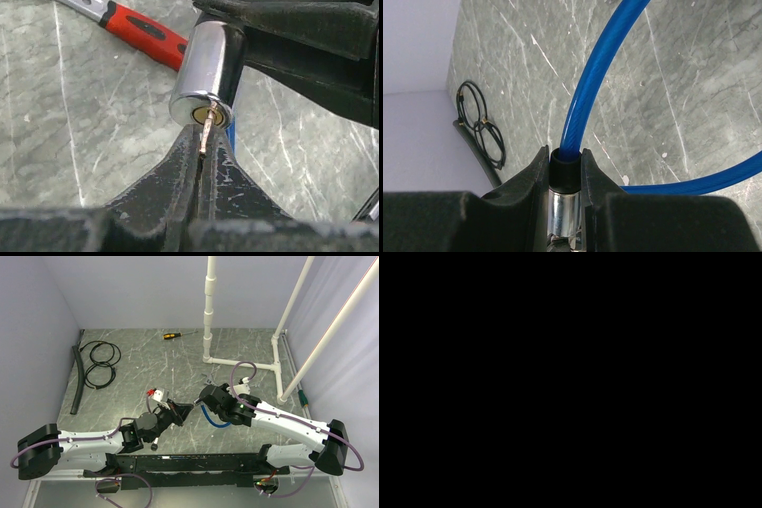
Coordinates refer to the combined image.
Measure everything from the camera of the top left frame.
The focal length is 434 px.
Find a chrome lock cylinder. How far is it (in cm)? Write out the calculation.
Pixel: (208, 71)
Edges: (180, 68), (238, 81)
Apparent span = √((238 - 180)² + (81 - 68)²) = 59 px
Physical span ≈ 2.3 cm
Depth = focal length · physical span / apparent span = 434 · 2.3 / 59 = 16.9 cm
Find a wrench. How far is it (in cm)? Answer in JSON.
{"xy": [87, 3], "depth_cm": 38.0}
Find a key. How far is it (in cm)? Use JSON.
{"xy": [204, 135], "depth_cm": 13.0}
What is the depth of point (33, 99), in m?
0.31
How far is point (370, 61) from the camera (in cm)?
16.2
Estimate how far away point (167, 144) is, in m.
0.36
